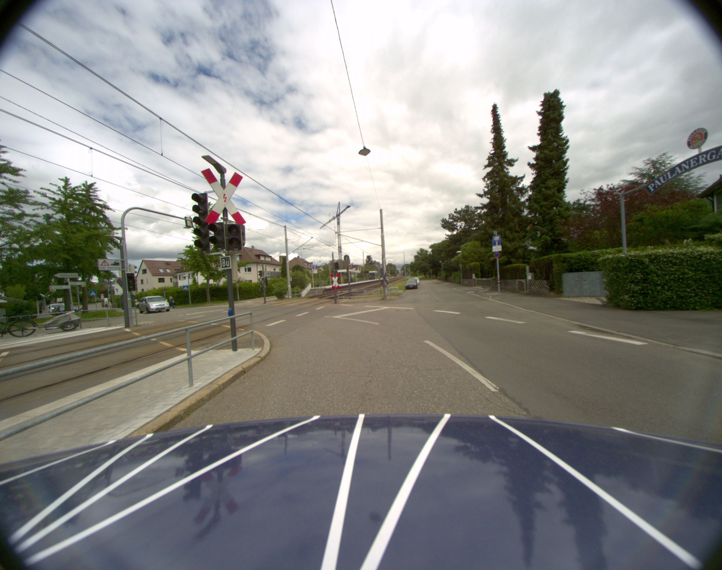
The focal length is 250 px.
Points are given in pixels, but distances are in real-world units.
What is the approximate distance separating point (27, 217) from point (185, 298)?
22488mm

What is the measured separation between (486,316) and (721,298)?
625cm

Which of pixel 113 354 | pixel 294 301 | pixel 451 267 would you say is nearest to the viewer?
pixel 113 354

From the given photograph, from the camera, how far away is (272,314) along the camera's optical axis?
588 inches

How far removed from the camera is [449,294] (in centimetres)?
2305

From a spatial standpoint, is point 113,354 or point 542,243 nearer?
point 113,354

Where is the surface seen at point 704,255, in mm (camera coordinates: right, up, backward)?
(10159, 946, -7536)

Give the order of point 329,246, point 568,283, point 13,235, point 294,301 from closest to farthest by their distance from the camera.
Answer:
point 568,283
point 13,235
point 294,301
point 329,246

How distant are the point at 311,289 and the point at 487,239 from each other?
25449 mm

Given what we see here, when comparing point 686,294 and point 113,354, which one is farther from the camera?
point 686,294

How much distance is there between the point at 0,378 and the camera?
5.61 meters

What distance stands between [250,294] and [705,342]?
4434 cm

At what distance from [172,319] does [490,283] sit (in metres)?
26.5

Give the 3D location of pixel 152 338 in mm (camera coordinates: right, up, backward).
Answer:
(-8011, -1914, -9689)

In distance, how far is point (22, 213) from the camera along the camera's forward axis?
51.6ft

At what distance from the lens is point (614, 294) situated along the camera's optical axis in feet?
30.3

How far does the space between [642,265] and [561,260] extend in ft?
16.6

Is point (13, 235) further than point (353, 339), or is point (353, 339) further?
point (13, 235)

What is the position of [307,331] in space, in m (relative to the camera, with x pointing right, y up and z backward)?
(-1.98, -1.58, -9.17)

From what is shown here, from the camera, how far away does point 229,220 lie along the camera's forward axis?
5763mm

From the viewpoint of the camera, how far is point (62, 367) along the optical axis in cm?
616

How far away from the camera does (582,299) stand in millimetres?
12478

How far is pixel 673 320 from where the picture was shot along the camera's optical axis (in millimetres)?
7291
